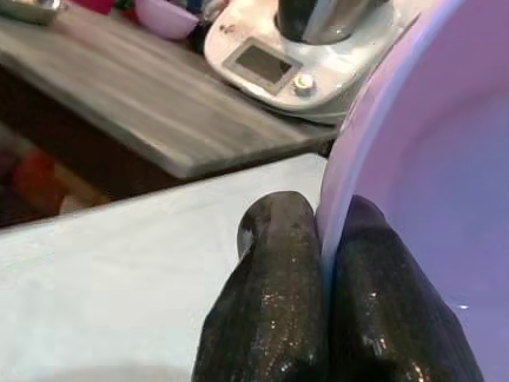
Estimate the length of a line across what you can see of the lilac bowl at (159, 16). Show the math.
Physical size ≈ 13.0 cm
Endpoints: (136, 5), (190, 32)
Apparent size = √((190 - 136)² + (32 - 5)²) = 60 px
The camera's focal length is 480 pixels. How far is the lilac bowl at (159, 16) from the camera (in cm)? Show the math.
Distance from the camera = focal length · physical size / apparent size = 480 · 13.0 / 60 = 104.0 cm
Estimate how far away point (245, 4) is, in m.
0.94
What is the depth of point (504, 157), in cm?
12.9
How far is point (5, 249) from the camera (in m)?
0.23
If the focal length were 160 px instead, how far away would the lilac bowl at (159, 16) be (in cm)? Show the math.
Distance from the camera = focal length · physical size / apparent size = 160 · 13.0 / 60 = 34.7 cm
